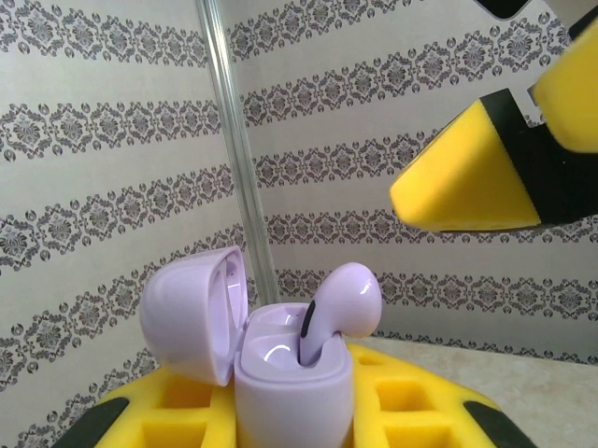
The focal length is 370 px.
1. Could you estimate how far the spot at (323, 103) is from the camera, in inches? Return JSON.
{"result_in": 27.4}
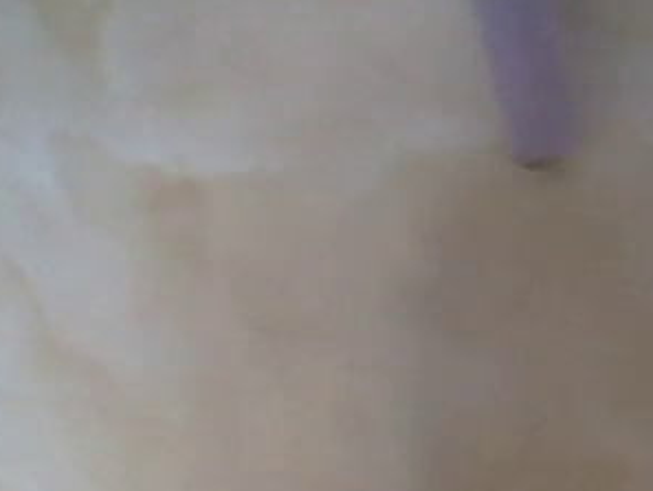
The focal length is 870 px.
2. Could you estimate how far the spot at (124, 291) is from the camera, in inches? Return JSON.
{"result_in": 4.4}
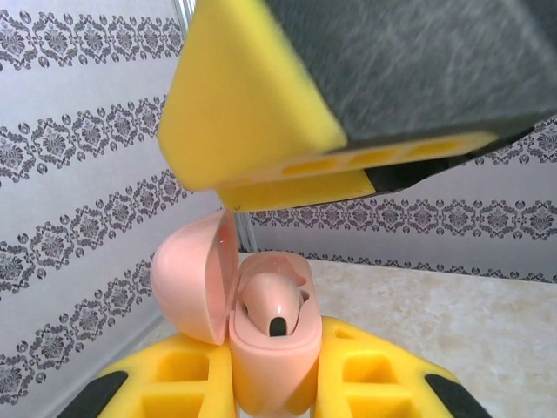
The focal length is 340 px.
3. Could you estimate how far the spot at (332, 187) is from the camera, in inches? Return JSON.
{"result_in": 5.4}
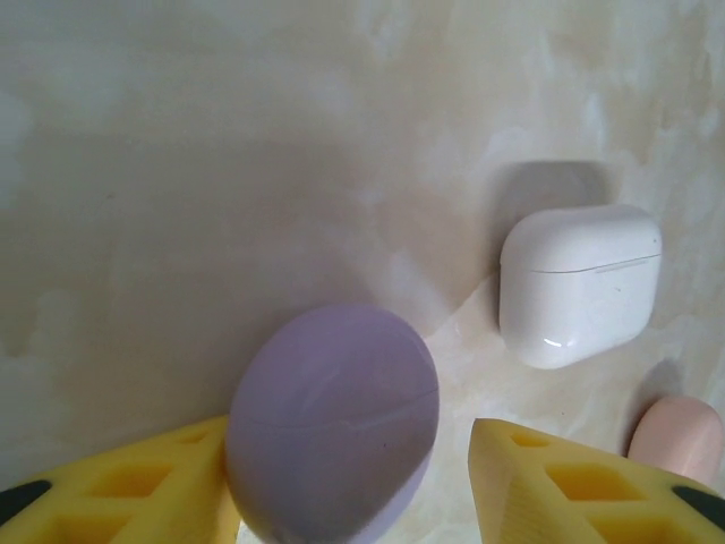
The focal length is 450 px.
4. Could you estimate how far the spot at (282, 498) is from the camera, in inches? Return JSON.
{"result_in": 2.7}
